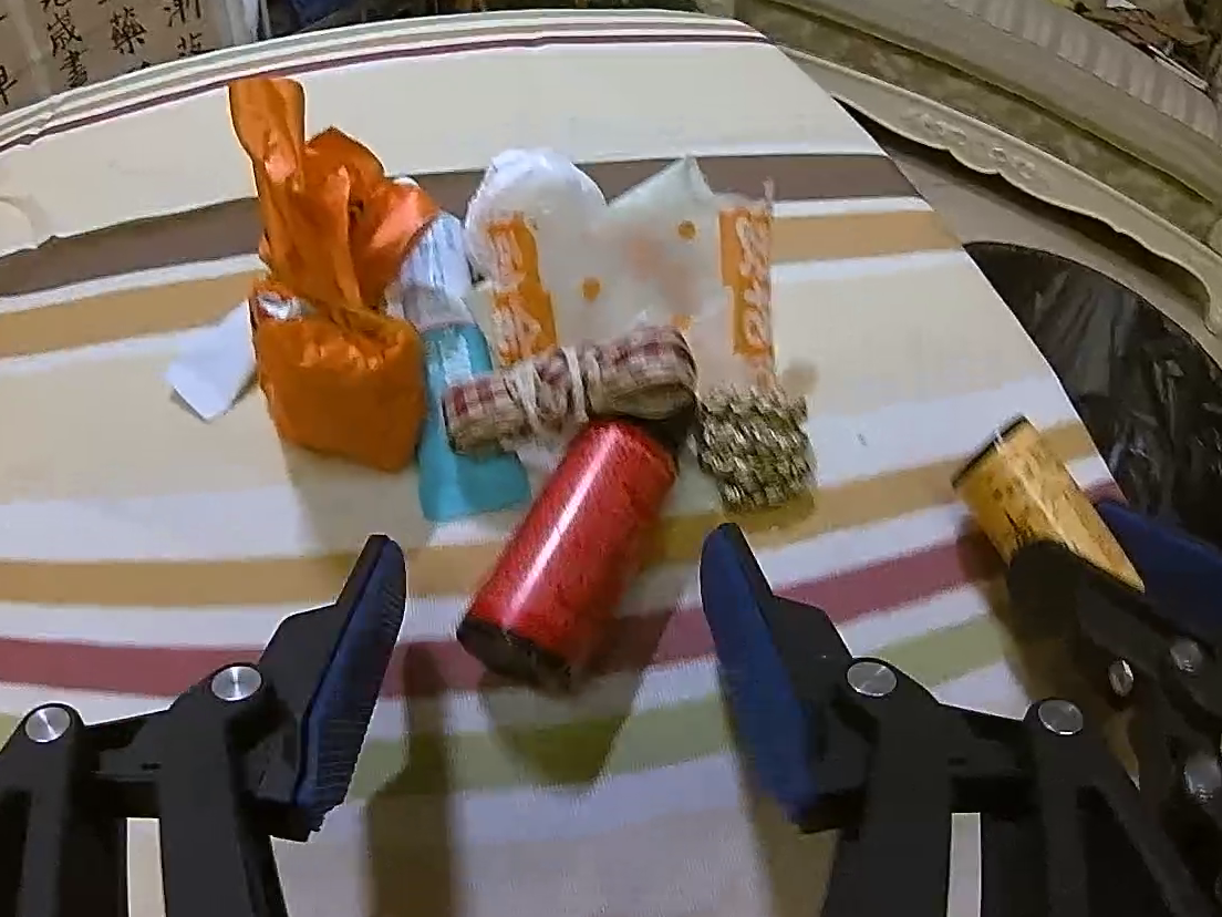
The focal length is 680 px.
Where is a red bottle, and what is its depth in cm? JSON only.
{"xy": [545, 604], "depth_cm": 11.0}
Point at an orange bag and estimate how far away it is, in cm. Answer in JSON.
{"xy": [342, 369], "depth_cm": 13.2}
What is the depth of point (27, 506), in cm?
14.0
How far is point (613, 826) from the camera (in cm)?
10.2
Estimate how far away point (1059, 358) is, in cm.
33.4
